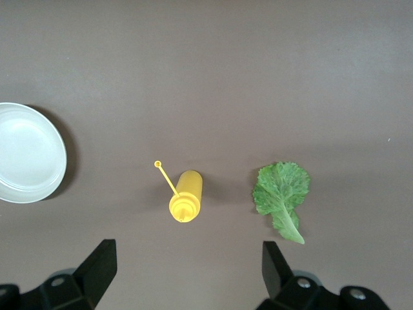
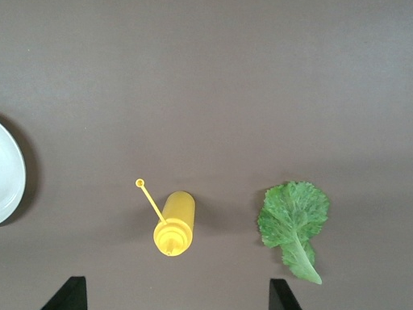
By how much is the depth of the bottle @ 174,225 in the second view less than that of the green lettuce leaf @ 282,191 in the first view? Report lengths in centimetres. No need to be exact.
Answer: 12
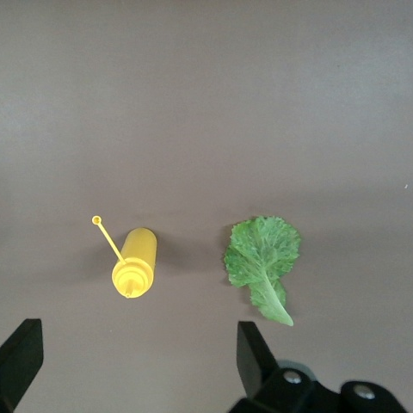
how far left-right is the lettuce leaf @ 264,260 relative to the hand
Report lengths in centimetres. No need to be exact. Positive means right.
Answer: +16
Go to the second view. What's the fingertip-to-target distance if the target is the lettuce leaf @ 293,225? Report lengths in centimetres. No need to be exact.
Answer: 37
